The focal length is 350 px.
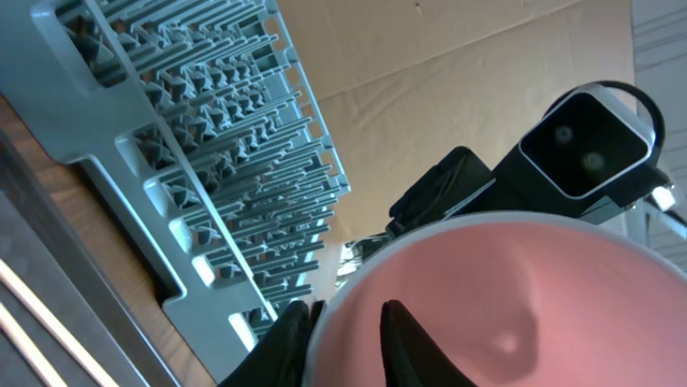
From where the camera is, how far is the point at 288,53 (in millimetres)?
683

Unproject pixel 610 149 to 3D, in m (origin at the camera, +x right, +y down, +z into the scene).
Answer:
(0.124, -0.021, 0.162)

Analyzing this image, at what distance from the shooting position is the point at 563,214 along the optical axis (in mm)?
180

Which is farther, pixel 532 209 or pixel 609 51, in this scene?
pixel 609 51

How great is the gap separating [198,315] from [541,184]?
12.47 inches

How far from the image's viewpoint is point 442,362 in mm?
61

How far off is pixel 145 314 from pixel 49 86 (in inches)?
7.98

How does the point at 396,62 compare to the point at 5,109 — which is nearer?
the point at 5,109

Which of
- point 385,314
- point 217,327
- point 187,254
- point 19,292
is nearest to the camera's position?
point 385,314

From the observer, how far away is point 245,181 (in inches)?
16.77

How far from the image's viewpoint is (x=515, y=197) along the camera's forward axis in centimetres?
19.1

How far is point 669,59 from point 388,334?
13.376 feet

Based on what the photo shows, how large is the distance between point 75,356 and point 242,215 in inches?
10.34

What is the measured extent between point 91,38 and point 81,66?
0.87 inches

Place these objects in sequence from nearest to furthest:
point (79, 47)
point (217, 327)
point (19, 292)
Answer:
point (19, 292) < point (79, 47) < point (217, 327)

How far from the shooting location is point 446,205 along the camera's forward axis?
0.608 ft

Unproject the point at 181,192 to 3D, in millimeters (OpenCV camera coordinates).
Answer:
(-140, -1, 296)

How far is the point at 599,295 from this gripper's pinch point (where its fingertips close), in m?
0.081

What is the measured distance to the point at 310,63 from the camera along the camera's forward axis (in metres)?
0.848

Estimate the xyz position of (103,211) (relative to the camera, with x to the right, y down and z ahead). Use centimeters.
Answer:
(-21.5, 1.5, 30.7)

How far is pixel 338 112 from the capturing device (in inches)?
35.15

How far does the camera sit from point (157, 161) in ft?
0.933

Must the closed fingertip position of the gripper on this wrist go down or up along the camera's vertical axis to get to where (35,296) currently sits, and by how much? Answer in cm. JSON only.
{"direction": "down", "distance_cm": 3.6}

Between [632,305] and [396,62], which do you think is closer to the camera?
[632,305]

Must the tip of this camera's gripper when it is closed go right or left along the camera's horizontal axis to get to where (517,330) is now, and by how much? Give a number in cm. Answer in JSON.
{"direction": "right", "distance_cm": 6.6}

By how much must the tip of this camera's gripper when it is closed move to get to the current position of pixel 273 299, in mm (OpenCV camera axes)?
(-100, 112, 389)

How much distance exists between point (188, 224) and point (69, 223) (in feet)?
0.275
